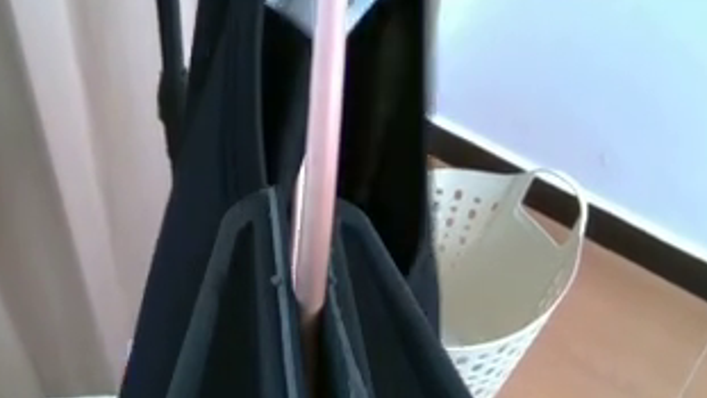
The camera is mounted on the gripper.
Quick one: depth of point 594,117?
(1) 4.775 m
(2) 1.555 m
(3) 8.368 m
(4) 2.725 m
2
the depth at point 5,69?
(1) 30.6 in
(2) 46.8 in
1
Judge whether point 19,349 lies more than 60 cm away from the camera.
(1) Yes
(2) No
1
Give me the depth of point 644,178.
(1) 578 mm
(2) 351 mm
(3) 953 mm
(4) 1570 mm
4
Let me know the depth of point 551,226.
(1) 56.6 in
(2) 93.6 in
1
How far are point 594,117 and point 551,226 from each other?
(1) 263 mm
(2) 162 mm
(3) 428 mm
1
